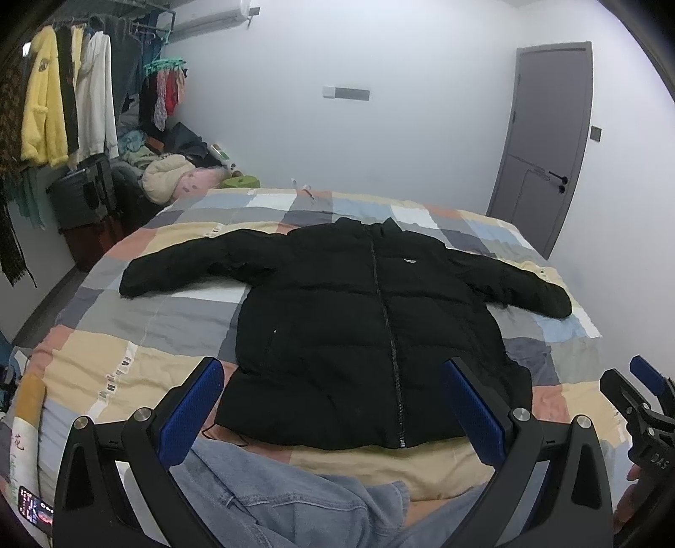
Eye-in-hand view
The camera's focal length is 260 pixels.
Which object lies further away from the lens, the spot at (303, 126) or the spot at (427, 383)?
The spot at (303, 126)
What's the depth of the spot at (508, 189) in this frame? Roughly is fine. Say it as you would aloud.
Sixty-seven inches
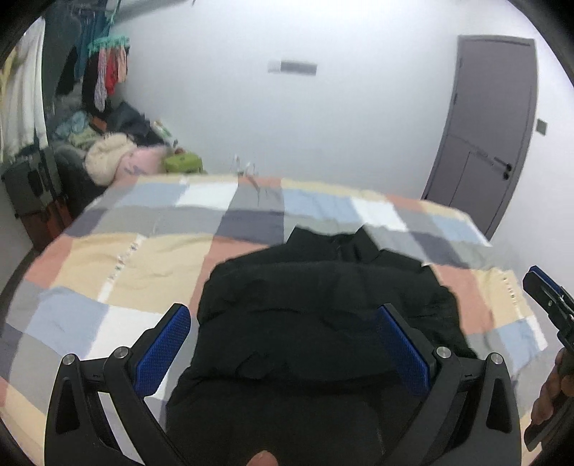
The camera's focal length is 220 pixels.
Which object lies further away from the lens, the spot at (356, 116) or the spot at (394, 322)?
The spot at (356, 116)
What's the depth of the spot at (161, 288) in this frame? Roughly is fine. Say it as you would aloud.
Sixteen inches
